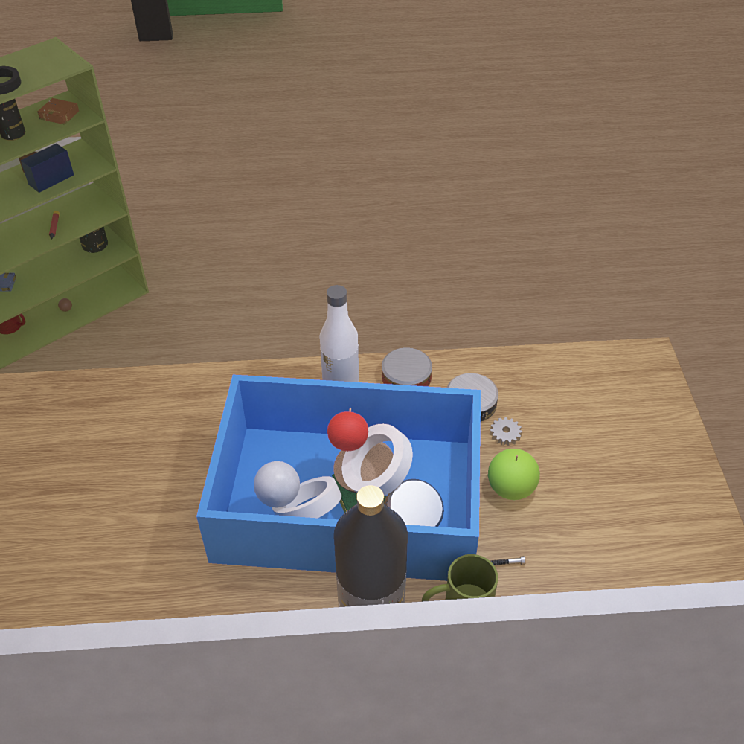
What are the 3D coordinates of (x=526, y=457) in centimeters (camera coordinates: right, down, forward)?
(23.0, 12.7, 138.4)

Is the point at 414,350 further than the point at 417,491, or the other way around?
the point at 414,350

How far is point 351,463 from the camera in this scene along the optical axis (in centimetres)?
137.8

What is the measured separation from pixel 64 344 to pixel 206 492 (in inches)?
71.59

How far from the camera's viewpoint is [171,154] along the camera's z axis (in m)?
3.62

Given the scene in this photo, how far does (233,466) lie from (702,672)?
0.81m

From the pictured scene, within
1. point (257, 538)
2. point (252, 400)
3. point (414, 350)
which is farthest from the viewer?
point (414, 350)

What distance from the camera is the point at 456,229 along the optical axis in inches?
129.75

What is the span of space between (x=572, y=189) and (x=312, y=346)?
1230 millimetres

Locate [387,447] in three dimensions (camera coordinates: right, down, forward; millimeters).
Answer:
(24, 115, 1416)

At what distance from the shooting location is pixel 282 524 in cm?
125.2

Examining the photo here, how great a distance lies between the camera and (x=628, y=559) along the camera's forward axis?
134.5cm

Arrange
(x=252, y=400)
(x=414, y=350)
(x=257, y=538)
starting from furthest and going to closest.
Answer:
(x=414, y=350)
(x=252, y=400)
(x=257, y=538)

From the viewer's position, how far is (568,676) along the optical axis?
0.77 meters

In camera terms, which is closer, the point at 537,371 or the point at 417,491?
the point at 417,491

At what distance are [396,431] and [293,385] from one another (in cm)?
18.1

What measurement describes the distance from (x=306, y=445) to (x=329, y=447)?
1.47 inches

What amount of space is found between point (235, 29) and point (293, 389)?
3.32 meters

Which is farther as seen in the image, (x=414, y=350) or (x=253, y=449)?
(x=414, y=350)

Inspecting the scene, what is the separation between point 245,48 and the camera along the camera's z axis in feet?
13.66

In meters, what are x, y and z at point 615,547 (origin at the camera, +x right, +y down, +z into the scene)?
(0.356, 0.256, 1.358)

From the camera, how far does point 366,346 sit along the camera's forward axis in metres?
2.91

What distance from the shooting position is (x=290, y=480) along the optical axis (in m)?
1.32
